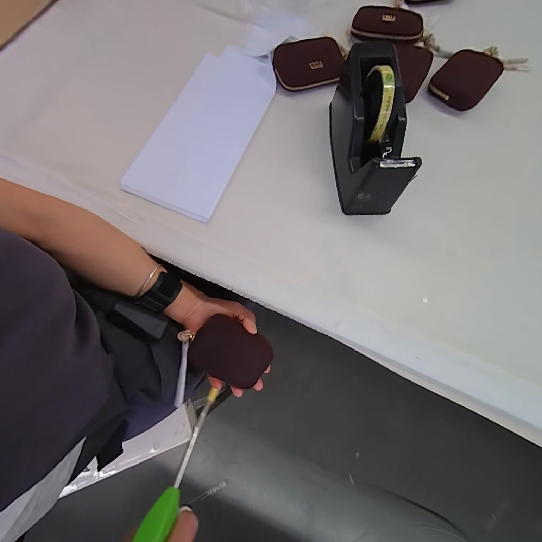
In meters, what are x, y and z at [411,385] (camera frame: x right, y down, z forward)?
(0.560, 0.458, 0.964)

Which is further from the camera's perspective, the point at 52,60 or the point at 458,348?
the point at 52,60

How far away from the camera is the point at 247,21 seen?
44.3cm

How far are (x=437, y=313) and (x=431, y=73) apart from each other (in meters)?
0.401

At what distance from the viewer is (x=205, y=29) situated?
1.514 feet

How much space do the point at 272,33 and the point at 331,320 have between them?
1.693ft

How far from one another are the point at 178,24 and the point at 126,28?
96mm

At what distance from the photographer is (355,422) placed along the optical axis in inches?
38.27

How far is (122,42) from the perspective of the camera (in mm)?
454

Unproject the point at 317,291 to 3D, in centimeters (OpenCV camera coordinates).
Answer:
(6.2, 2.8, 32.1)

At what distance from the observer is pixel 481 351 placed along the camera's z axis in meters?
0.310

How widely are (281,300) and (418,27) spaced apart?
518 mm

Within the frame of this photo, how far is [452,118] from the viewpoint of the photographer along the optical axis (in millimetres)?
389

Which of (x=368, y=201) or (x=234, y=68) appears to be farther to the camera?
(x=234, y=68)

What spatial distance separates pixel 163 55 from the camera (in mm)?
459

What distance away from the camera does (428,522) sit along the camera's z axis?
836 millimetres

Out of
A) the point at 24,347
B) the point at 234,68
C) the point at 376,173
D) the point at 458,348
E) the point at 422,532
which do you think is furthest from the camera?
the point at 422,532

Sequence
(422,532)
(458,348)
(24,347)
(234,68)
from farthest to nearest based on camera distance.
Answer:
1. (422,532)
2. (234,68)
3. (458,348)
4. (24,347)

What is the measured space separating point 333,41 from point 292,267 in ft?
1.312

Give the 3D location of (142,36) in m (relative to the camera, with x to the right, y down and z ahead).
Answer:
(-0.240, -0.438, 0.452)

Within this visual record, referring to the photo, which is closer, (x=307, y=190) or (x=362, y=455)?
(x=307, y=190)

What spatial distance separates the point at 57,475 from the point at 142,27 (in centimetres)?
68.0

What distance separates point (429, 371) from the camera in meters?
0.292
